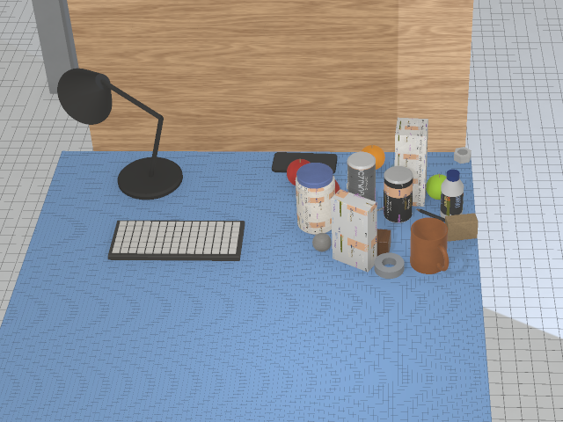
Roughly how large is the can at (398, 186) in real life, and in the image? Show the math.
Real size: about 13.3 cm
Edge pixels: (398, 166), (398, 222)
Size in pixels = 222 - 166 = 56 px
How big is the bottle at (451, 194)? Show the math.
Real size: about 10.9 cm
Edge pixels: (451, 215), (453, 170)
Size in pixels = sqrt((453 - 451)^2 + (215 - 170)^2) = 45 px
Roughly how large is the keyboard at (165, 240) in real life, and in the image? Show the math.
Real size: about 30.0 cm
Edge pixels: (112, 240), (242, 241)
Size in pixels = sqrt((242 - 112)^2 + (241 - 240)^2) = 130 px
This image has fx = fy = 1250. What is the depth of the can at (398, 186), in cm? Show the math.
Distance from the camera = focal length * real size / size in pixels = 1250 * 13.3 / 56 = 296.9 cm
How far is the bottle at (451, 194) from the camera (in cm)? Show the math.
Distance from the camera = focal length * real size / size in pixels = 1250 * 10.9 / 45 = 302.8 cm
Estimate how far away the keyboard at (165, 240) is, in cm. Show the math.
Distance from the camera = focal length * real size / size in pixels = 1250 * 30.0 / 130 = 288.5 cm
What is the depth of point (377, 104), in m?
3.396
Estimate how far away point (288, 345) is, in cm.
259.8
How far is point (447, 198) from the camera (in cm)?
285.0
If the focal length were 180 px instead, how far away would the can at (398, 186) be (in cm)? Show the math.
Distance from the camera = focal length * real size / size in pixels = 180 * 13.3 / 56 = 42.8 cm
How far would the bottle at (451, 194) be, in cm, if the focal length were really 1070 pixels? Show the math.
Distance from the camera = focal length * real size / size in pixels = 1070 * 10.9 / 45 = 259.2 cm
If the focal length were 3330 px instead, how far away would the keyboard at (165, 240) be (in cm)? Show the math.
Distance from the camera = focal length * real size / size in pixels = 3330 * 30.0 / 130 = 768.5 cm
